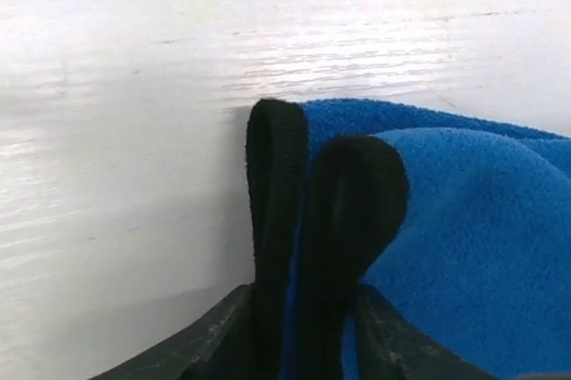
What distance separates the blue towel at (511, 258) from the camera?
Approx. 15 cm
